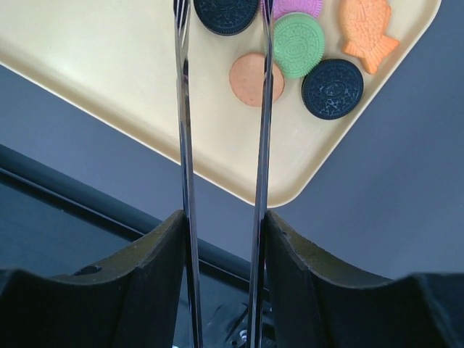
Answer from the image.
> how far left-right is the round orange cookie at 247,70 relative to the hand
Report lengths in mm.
right by 16 mm
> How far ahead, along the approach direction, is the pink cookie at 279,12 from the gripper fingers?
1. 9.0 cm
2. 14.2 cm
2. 14.2 cm
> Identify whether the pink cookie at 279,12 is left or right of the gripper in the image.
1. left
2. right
2. right
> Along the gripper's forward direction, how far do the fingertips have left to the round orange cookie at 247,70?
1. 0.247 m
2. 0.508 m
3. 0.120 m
3. 0.120 m
